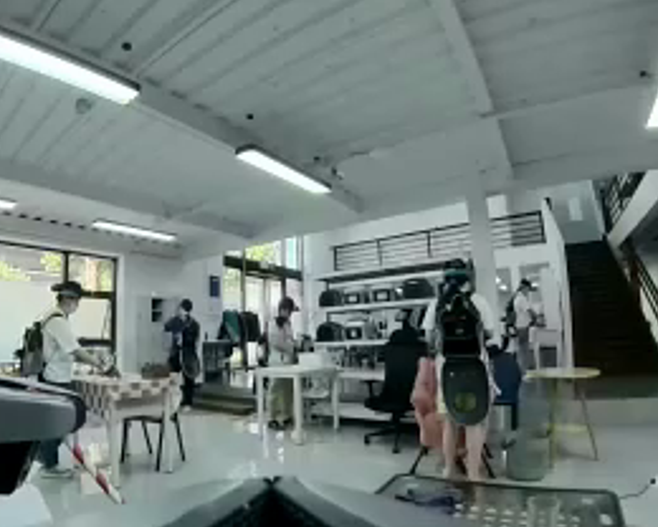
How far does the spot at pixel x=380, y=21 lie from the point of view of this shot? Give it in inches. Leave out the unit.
81.8
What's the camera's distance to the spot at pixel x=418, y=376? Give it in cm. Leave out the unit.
289.7
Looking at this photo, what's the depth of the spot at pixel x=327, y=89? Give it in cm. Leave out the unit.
271.2
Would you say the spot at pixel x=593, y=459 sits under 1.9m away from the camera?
No.
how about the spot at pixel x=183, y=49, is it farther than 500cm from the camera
No.
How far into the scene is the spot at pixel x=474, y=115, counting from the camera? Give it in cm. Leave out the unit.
288.2
